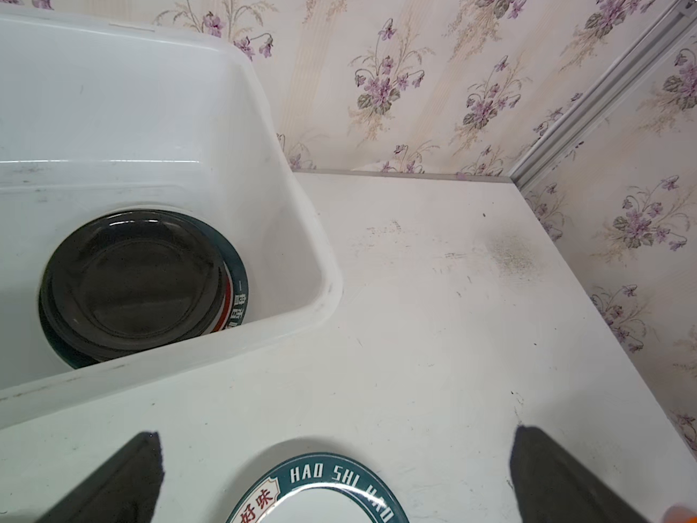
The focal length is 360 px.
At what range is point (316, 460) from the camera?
0.327 m

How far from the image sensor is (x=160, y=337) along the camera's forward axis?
1.044 ft

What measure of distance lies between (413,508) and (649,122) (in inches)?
27.35

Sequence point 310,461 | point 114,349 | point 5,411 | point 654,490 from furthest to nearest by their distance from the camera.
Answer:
point 654,490 → point 310,461 → point 114,349 → point 5,411

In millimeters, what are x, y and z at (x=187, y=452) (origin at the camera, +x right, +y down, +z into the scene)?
(-135, 149, 305)

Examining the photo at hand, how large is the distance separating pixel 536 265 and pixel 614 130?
0.287 m

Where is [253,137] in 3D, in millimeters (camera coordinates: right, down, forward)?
(-95, -115, 350)

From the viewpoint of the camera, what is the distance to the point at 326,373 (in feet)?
1.274

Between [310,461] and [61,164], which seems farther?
[61,164]

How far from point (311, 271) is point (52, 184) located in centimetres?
30.6

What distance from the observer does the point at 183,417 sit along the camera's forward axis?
317mm

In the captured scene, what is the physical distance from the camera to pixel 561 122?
0.718 meters

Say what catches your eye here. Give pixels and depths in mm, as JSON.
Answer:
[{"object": "black plate", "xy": [135, 283], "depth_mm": 337}, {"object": "green-rimmed plate", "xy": [237, 288], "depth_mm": 373}]

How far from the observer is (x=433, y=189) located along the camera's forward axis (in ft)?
2.099

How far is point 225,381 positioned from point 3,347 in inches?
6.96

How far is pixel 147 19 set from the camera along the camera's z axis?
1.166 ft

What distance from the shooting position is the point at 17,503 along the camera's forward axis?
0.251m

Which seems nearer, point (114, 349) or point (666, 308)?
point (114, 349)
